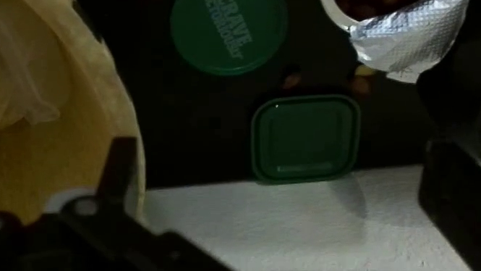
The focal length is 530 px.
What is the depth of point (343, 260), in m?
0.445
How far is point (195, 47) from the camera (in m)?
0.406
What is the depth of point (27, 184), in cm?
39.3
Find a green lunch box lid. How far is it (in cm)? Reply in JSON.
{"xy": [304, 126], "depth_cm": 44.7}
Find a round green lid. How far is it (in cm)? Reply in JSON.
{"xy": [230, 4], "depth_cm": 38.9}
